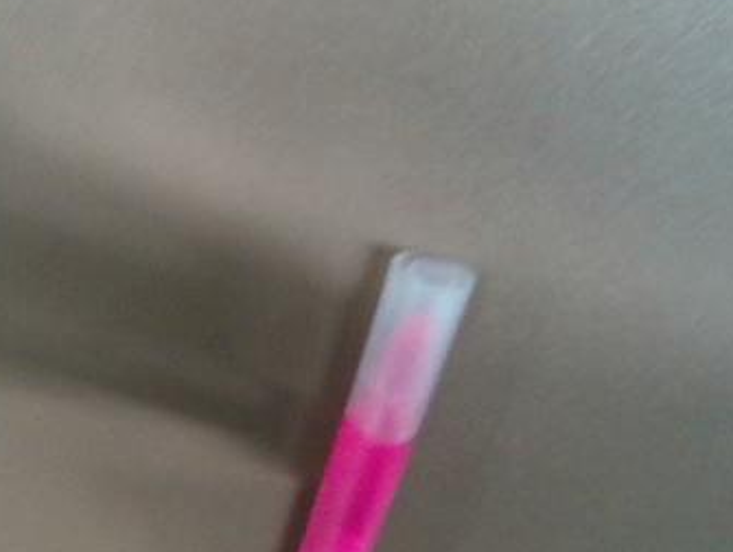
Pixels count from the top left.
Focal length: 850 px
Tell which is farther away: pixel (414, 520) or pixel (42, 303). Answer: pixel (414, 520)
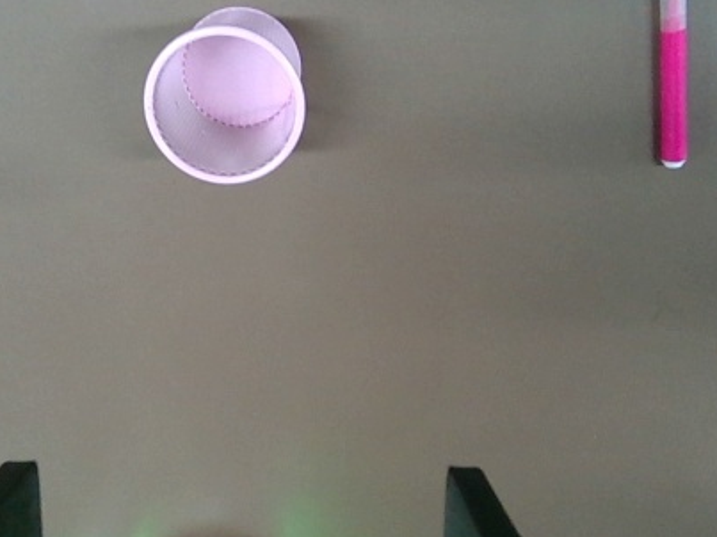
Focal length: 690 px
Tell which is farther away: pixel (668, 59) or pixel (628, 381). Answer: pixel (628, 381)
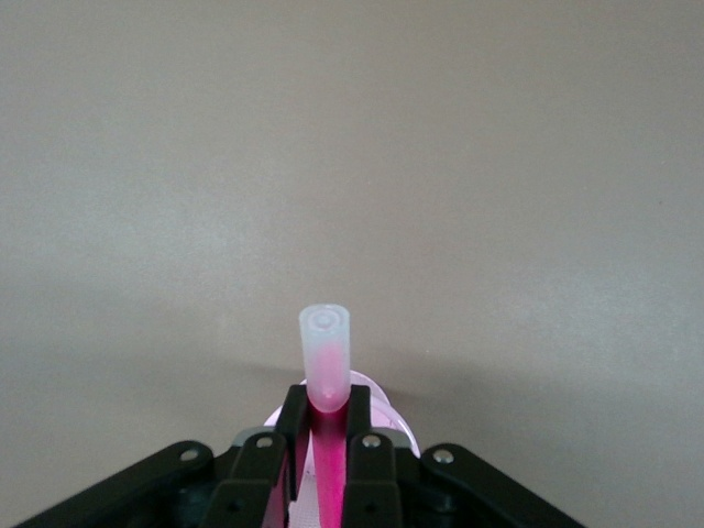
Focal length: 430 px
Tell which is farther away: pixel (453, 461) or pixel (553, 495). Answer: pixel (553, 495)
